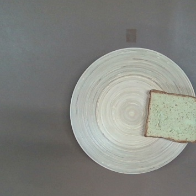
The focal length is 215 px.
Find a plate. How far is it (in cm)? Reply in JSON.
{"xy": [115, 110], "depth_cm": 53.7}
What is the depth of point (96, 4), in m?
0.494
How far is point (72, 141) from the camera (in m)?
0.569
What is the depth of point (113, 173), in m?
0.585
